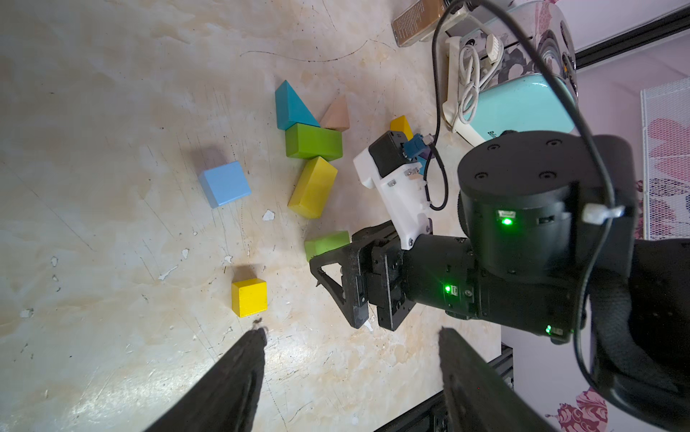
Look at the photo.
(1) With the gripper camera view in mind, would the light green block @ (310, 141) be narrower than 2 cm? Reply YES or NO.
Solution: NO
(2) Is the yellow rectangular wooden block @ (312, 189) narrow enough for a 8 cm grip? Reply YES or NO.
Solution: YES
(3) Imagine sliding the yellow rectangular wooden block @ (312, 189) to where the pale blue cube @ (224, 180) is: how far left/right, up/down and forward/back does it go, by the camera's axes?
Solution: 6.8 cm to the left, 0.3 cm up, 6.0 cm back
